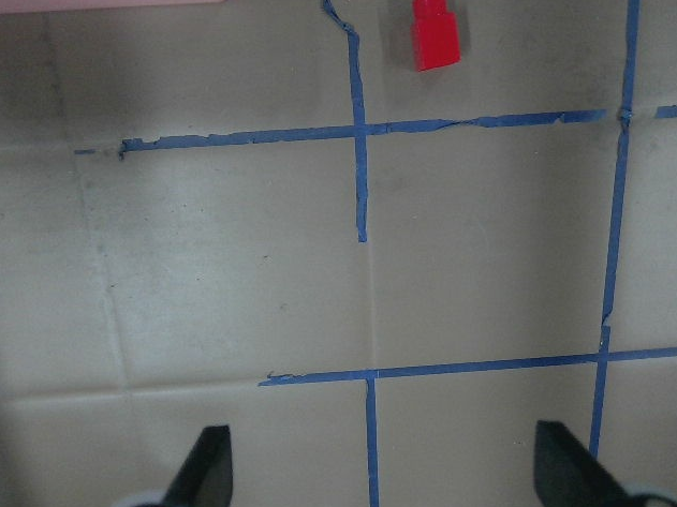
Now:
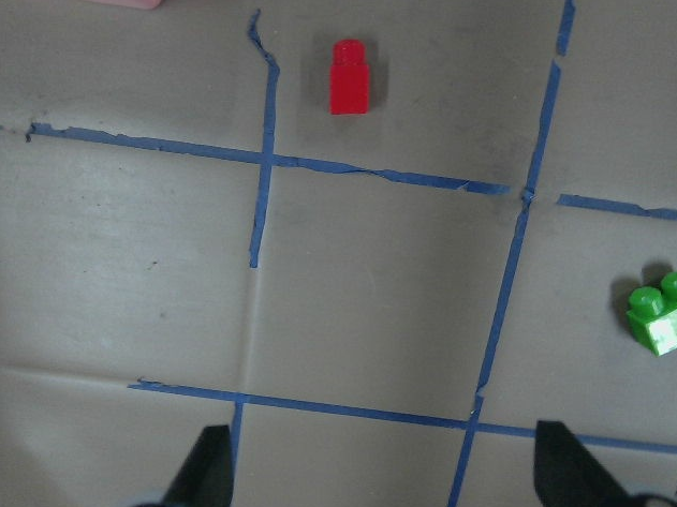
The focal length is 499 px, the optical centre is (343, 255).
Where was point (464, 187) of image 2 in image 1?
[560, 119]
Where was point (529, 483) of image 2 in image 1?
[665, 404]
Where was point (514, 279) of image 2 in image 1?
[623, 202]
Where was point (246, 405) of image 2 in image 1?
[377, 380]
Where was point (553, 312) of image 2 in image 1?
[666, 228]
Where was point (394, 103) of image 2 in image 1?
[478, 48]
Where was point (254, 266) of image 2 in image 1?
[364, 240]
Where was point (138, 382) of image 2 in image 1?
[268, 378]
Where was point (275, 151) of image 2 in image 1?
[366, 121]
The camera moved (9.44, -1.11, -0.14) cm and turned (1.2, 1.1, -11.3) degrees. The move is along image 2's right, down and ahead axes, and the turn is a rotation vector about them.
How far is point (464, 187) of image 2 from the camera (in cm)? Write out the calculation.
In image 1: (560, 119)
Lens distortion: small
Without the rotation = (560, 119) rotated by (-1.2, -1.1, 11.3) degrees = (569, 175)
Shift in x = 569 - 464 = 105 px
Pixels from centre = 569 - 343 = 226 px
Depth = (focal length * move right - pixels from centre * move ahead) / shift = (499 * 9.44 - 226 * (-0.14)) / 105 = (4710.56 - (-31.64)) / 105 = 4742.2 / 105 = 45.2 cm
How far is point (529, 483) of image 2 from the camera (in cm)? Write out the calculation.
In image 1: (665, 404)
Lens distortion: small
Without the rotation = (665, 404) rotated by (-1.2, -1.1, 11.3) degrees = (618, 473)
Shift in x = 618 - 529 = 89 px
Pixels from centre = 618 - 343 = 275 px
Depth = (focal length * move right - pixels from centre * move ahead) / shift = (499 * 9.44 - 275 * (-0.14)) / 89 = (4710.56 - (-38.5)) / 89 = 4749.06 / 89 = 53.4 cm
